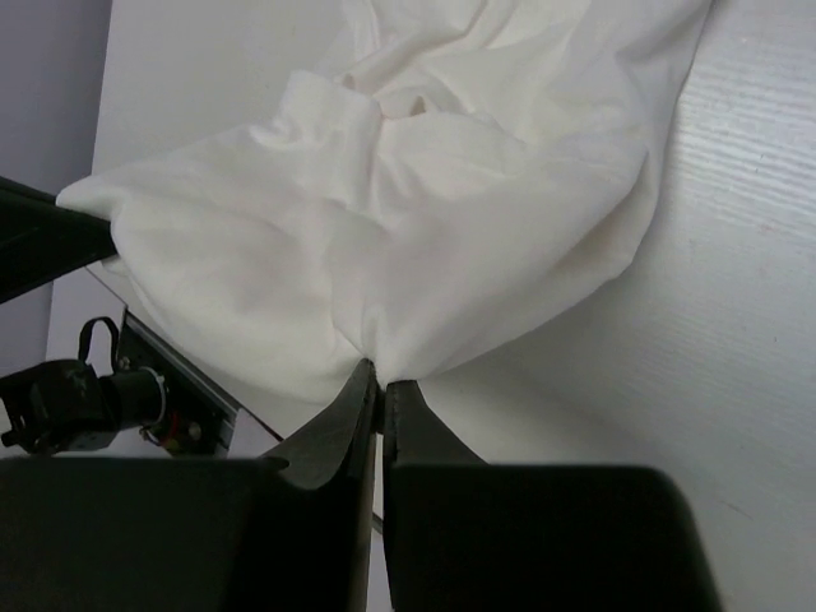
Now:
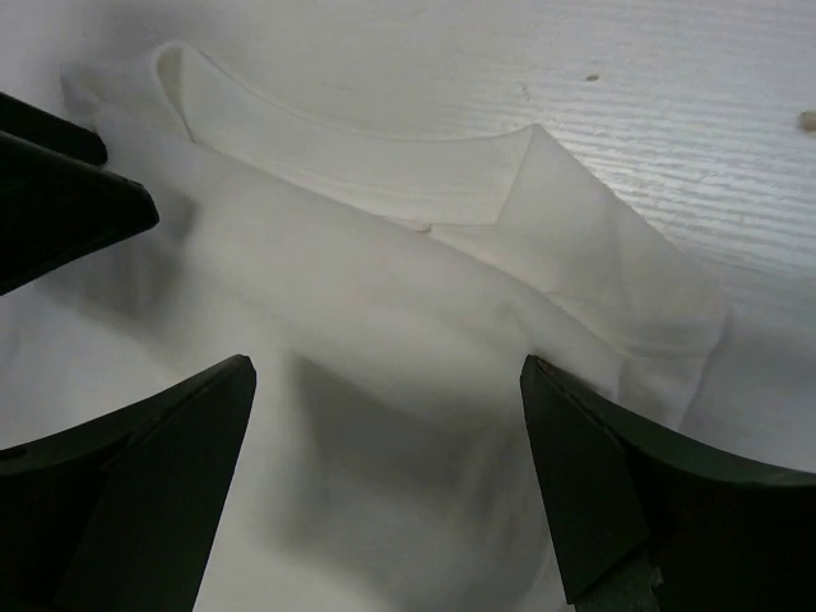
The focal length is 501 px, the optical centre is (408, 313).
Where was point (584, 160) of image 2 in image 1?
out of view
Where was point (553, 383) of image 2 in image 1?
on the gripper
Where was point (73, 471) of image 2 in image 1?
on the gripper
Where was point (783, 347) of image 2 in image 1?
out of view
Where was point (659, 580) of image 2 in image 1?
on the gripper
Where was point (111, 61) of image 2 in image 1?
out of view
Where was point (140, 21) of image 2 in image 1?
out of view
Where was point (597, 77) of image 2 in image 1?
out of view
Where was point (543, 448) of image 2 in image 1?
on the gripper
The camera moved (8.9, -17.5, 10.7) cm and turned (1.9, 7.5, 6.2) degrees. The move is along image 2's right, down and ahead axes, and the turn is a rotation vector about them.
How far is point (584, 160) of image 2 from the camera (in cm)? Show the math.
In image 1: out of view, so can't triangulate
Depth ≈ 14.5 cm
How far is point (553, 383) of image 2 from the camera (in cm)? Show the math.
In image 1: it moves with the camera, so can't triangulate
Depth ≈ 12.1 cm
